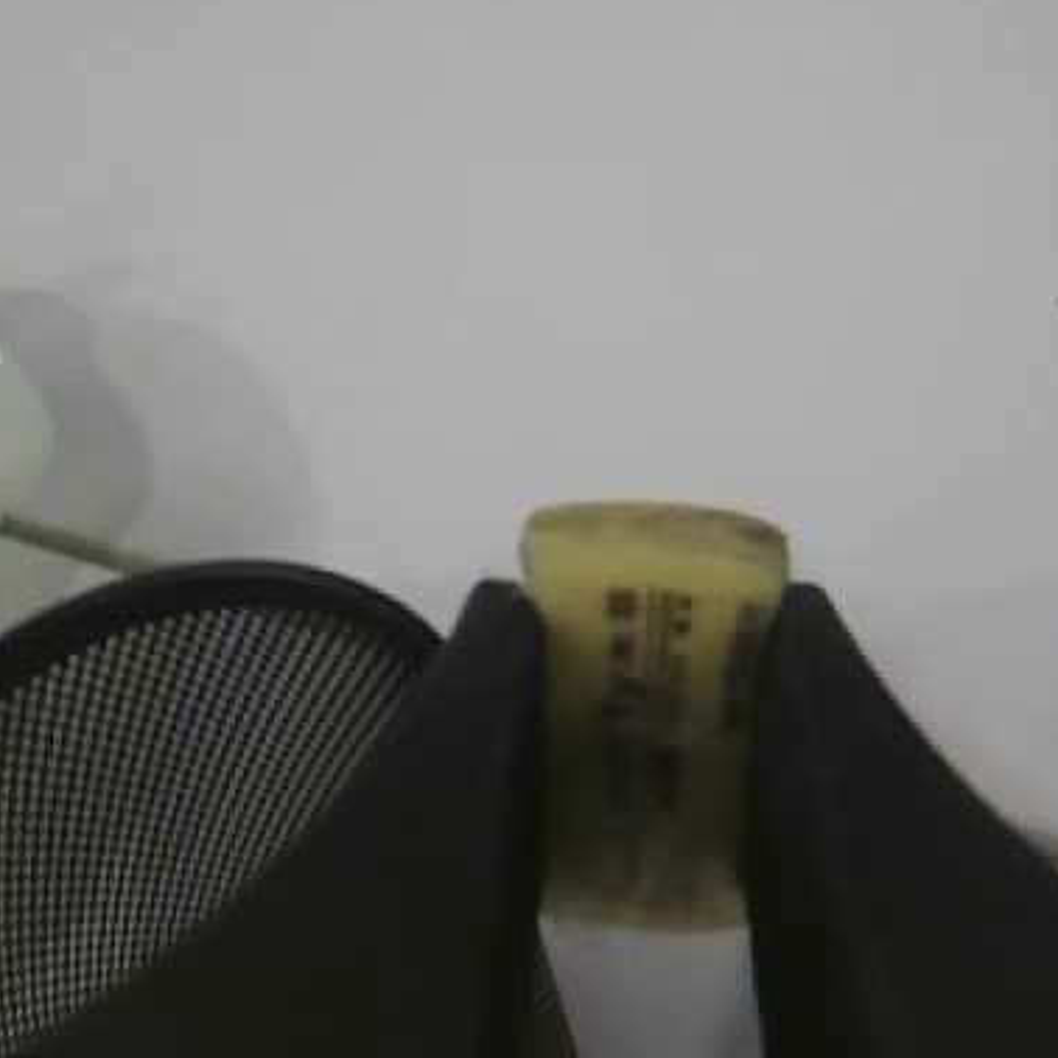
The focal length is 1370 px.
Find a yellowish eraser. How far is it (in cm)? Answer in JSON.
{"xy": [647, 695], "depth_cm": 10.6}
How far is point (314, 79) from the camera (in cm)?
47.0
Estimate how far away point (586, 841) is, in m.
0.109
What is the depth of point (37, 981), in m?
0.194
